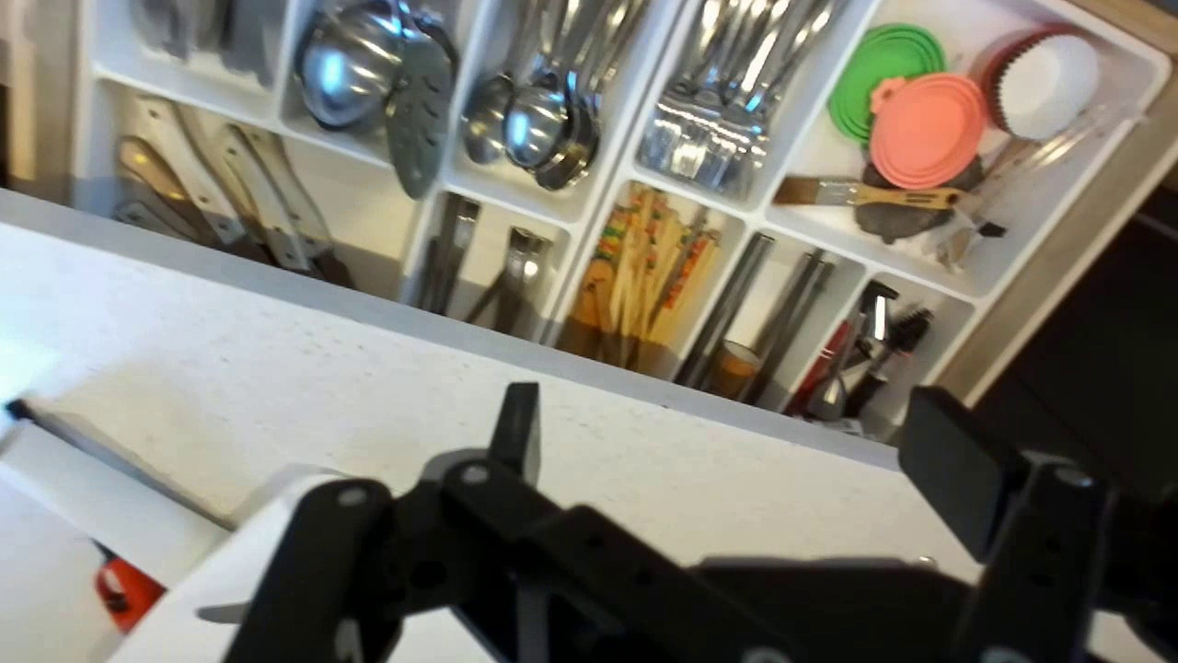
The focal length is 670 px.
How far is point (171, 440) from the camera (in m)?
0.490
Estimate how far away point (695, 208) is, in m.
0.579
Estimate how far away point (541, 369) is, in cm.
47.5
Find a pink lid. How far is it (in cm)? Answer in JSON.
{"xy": [930, 118], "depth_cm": 53.8}
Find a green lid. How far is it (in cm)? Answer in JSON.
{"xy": [897, 52], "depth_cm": 51.9}
